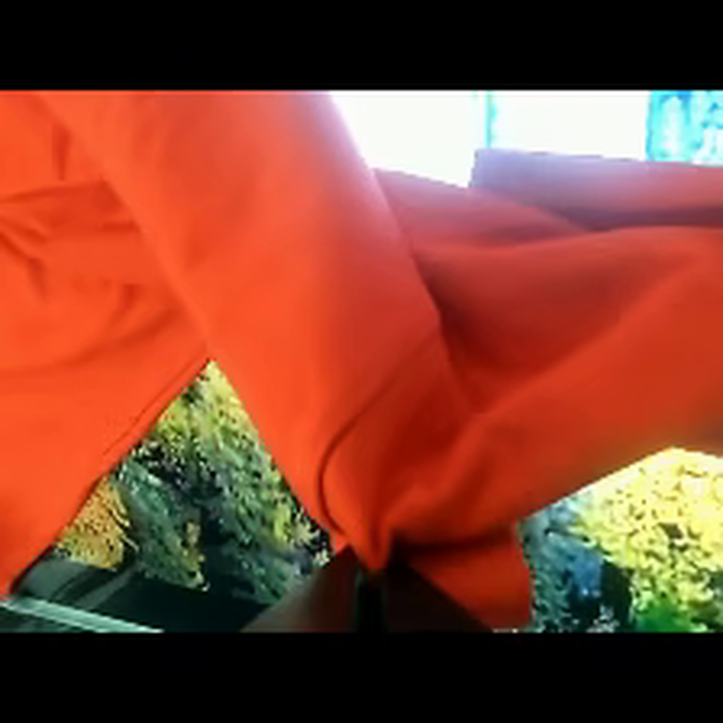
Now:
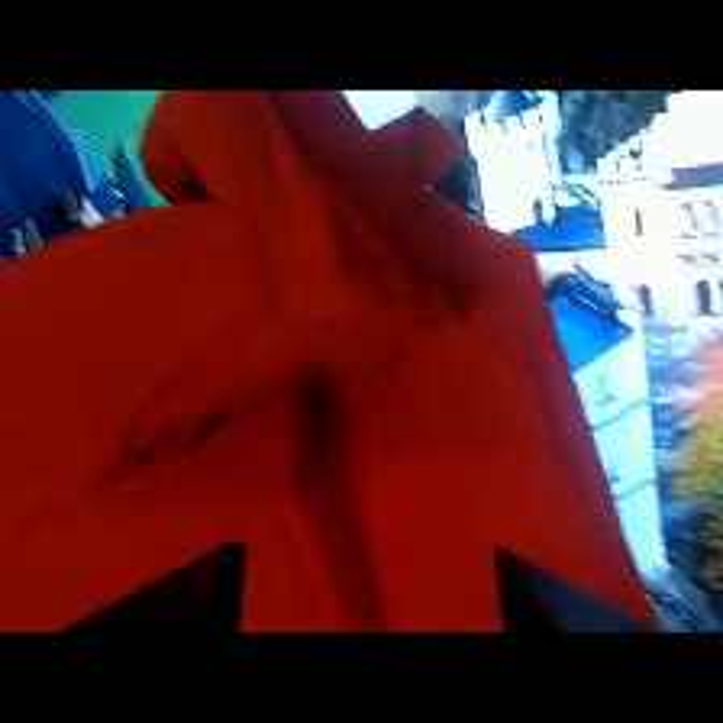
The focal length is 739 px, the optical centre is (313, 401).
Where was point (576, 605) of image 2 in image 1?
on the gripper
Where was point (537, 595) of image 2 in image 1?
on the gripper
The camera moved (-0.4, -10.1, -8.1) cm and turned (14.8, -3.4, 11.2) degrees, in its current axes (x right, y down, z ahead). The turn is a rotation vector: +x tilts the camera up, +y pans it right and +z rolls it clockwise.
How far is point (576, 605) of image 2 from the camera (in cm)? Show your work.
Same point in image 1: it moves with the camera, so can't triangulate
Depth by eye ≈ 12.8 cm
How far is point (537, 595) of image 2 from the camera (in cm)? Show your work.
Same point in image 1: it moves with the camera, so can't triangulate
Depth by eye ≈ 13.4 cm
